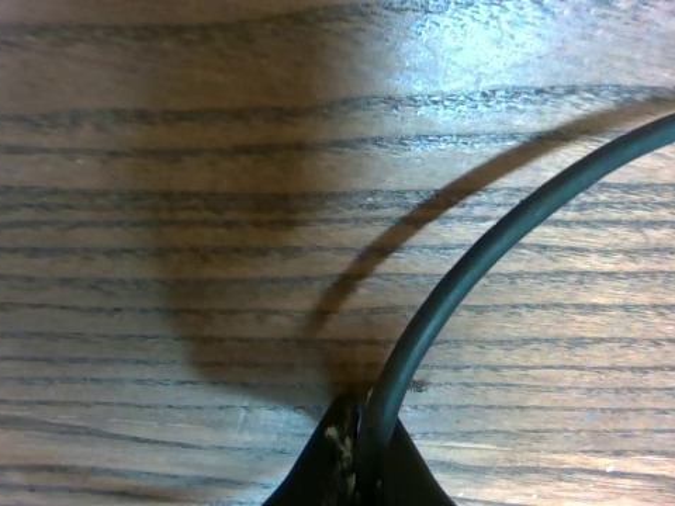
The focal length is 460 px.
In this image, the depth of the spot at (183, 354) is roughly 8.9 centimeters.
The depth of the spot at (529, 336) is 9.2 centimeters.
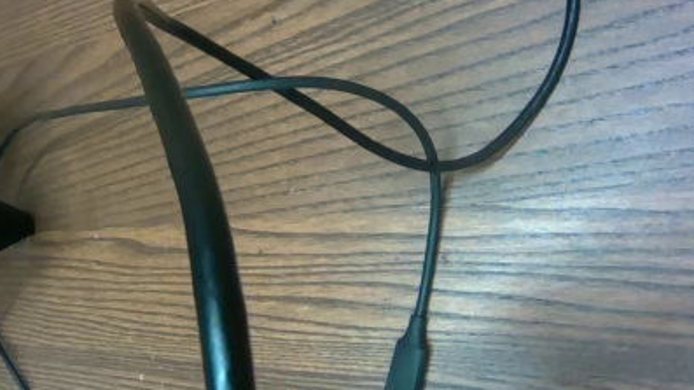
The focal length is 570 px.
In this image, the depth of the USB plug at (406, 380) is roughly 24.2 centimeters.
The depth of the spot at (327, 320) is 26.2 centimeters.
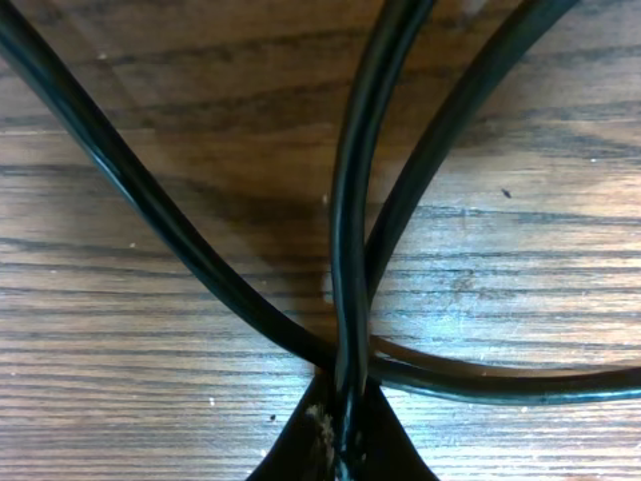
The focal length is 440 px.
In this image, the depth of the spot at (293, 215) is roughly 7.3 centimeters.
The depth of the spot at (155, 225) is 7.2 centimeters.
